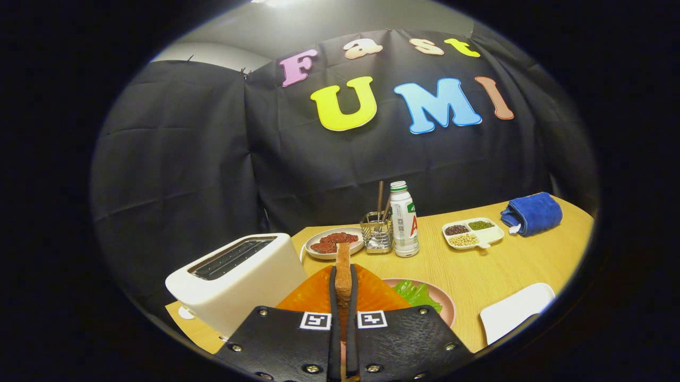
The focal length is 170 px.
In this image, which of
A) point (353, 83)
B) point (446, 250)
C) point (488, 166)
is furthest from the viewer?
point (353, 83)

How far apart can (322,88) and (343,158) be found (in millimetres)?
461

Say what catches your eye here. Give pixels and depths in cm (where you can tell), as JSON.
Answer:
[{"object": "pink plate", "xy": [449, 307], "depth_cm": 15.8}, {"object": "orange ribbed mat", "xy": [313, 294], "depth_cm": 9.2}, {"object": "white tray", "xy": [518, 310]}, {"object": "folded blue cloth", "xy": [531, 213]}, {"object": "wooden bench", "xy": [526, 259]}, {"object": "leafy greens", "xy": [417, 294], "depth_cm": 20.7}]

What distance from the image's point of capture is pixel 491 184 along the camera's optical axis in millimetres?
554

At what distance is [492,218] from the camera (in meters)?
0.394

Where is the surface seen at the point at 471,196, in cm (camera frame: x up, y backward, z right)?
(0.9, -59.8, 53.5)

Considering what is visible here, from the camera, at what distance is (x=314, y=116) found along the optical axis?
0.745 m

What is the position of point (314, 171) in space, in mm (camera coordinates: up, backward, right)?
(141, -779, -142)

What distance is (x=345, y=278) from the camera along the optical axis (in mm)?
115

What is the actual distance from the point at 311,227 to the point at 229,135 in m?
0.748

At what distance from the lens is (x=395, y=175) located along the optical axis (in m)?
0.685

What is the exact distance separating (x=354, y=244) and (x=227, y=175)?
740 mm

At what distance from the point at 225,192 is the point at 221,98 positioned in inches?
26.63

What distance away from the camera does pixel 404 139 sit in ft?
2.135

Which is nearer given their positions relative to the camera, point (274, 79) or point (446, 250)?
point (446, 250)

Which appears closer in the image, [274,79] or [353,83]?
[353,83]

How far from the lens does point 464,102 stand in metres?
0.507

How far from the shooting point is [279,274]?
0.204 m
